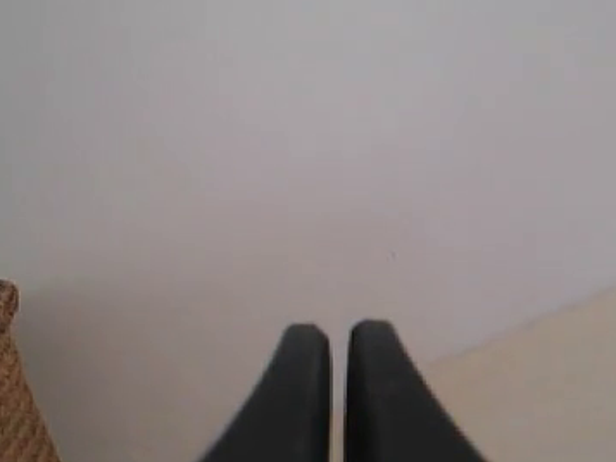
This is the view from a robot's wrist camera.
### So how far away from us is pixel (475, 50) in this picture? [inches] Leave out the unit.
25.5

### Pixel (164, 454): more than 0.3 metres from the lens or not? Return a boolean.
true

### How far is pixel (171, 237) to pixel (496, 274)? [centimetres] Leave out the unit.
27.0

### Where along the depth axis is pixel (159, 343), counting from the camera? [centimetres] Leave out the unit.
73.9

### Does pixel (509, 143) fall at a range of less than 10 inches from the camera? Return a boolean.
false

